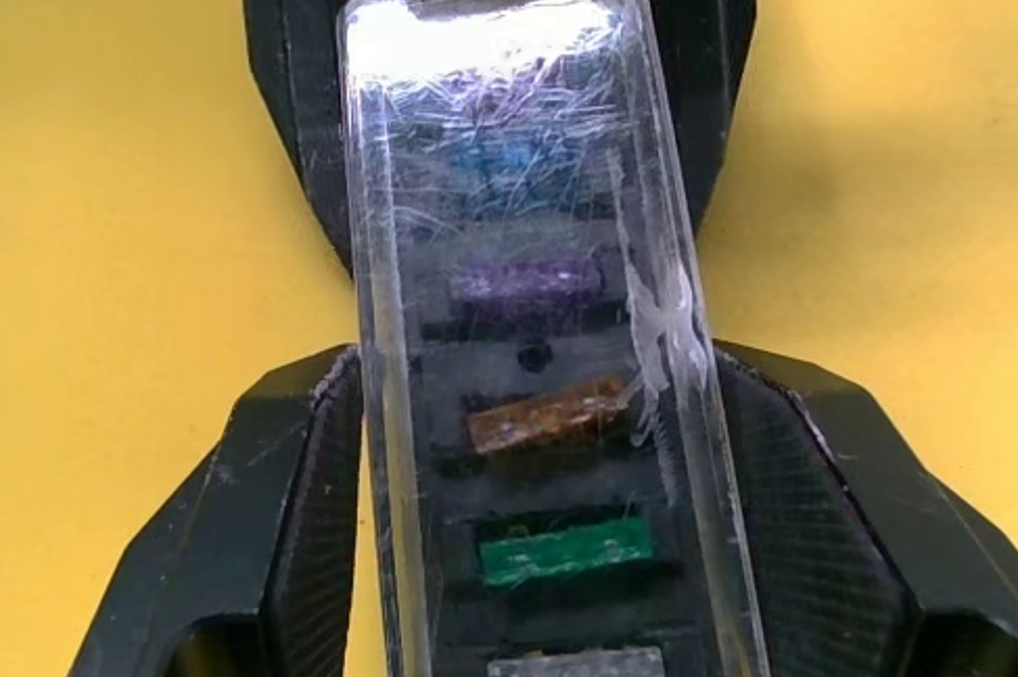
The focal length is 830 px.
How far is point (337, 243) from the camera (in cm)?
12.7
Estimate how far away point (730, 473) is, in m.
0.088
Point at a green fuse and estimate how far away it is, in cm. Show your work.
Position in the image: (598, 546)
Edges: (483, 566), (650, 538)
Apparent size = √((650 − 483)² + (566 − 538)²) = 169 px
True size ≈ 1.8 cm
Depth = focal length × true size ÷ apparent size = 830 × 1.8 ÷ 169 = 8.8 cm
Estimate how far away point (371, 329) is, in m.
0.102
